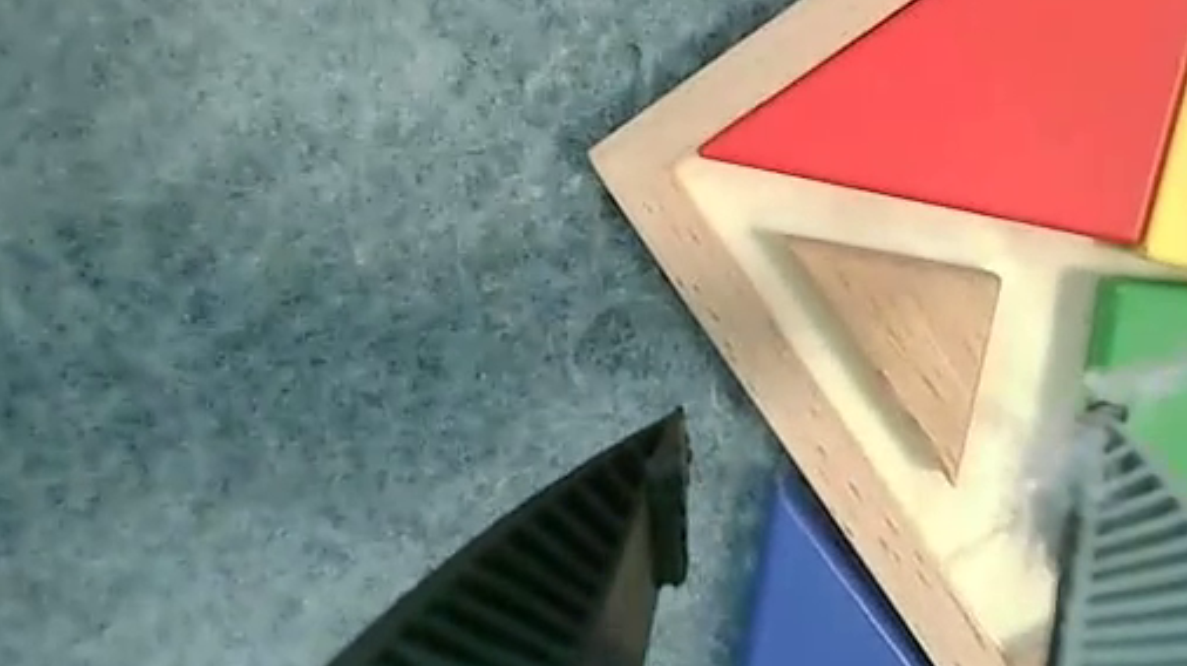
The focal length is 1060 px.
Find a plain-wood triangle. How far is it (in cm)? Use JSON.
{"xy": [909, 336], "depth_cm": 17.1}
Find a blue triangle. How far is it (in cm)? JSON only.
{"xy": [848, 655], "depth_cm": 17.5}
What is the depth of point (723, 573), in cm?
18.4
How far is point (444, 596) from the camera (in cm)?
9.6
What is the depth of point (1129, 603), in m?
0.09
